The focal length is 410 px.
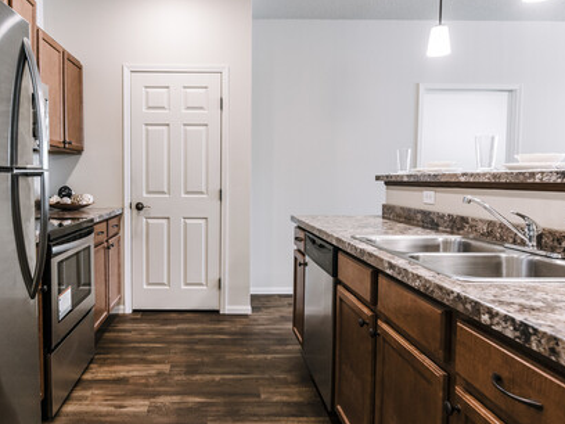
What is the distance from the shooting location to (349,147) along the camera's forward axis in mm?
4477

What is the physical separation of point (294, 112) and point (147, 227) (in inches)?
75.7

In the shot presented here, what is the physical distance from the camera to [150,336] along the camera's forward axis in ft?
9.87

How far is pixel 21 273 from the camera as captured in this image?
1.23m

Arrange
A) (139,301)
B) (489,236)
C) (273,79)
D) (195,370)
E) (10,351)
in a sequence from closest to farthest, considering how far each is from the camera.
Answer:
(10,351), (489,236), (195,370), (139,301), (273,79)

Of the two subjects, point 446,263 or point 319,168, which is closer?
point 446,263

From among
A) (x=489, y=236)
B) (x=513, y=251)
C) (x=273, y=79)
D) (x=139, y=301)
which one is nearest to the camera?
(x=513, y=251)

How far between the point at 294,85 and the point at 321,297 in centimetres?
279

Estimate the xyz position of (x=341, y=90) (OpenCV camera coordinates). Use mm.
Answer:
(578, -1261, 4426)

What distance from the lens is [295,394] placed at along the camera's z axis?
92.1 inches

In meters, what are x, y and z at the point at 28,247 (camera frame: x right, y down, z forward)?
(-0.85, 0.12, 1.26)

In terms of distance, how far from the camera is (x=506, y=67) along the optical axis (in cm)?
476

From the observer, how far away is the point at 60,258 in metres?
1.92

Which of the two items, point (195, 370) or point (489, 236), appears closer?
point (489, 236)

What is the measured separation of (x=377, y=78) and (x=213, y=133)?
6.40 feet

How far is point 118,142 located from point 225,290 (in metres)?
1.62

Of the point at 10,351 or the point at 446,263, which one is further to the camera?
the point at 446,263

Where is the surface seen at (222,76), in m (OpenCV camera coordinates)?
(-0.54, -1.18, 3.56)

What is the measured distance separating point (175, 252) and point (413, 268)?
2.72 metres

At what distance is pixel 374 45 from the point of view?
176 inches

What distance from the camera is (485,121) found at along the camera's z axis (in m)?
4.84

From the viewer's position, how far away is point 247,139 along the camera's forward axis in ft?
12.0

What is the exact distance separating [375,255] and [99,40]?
3205mm
